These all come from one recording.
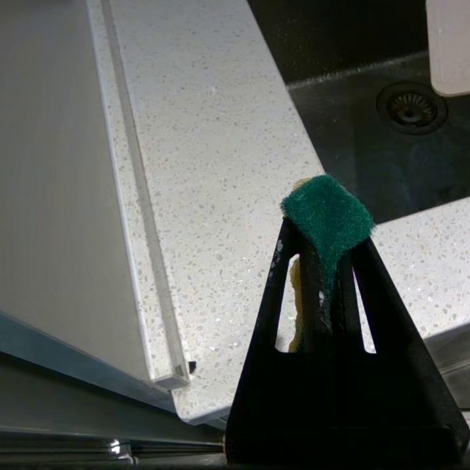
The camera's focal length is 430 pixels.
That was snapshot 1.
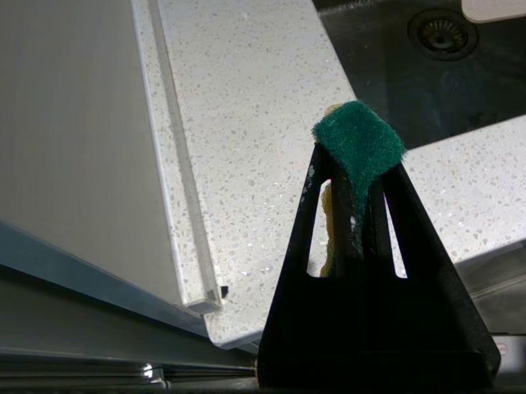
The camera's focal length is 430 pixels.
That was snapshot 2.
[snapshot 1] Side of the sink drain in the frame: right.
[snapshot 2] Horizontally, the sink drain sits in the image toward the right.
